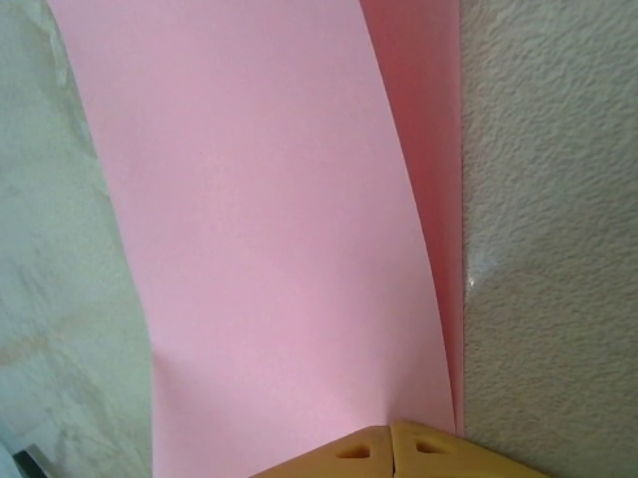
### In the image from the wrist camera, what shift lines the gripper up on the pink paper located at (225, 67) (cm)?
Left by 2.8 centimetres, up by 6.3 centimetres.

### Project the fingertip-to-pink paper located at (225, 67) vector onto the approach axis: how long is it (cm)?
About 1.7 centimetres.

